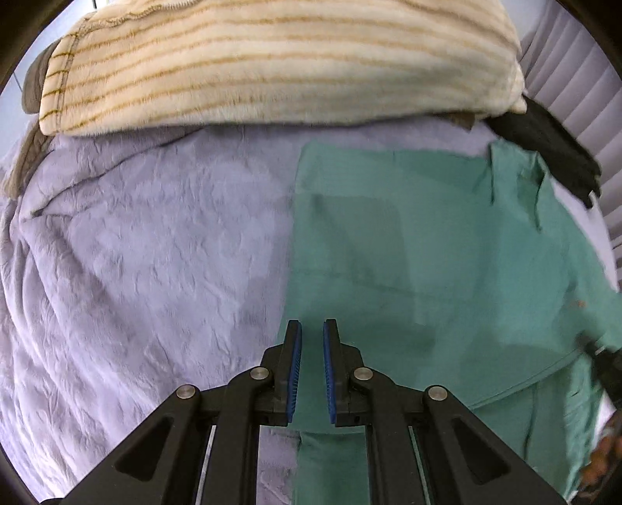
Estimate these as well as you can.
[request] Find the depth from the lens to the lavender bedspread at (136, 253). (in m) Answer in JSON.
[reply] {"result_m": 0.156}
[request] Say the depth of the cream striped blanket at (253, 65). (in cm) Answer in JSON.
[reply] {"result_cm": 13.7}
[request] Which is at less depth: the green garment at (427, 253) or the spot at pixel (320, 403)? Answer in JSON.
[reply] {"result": "spot at pixel (320, 403)"}
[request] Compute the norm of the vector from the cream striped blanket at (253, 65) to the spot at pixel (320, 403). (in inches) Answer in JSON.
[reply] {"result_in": 9.5}
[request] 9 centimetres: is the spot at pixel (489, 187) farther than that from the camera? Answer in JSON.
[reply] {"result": true}
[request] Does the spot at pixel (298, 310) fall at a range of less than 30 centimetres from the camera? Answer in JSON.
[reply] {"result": true}
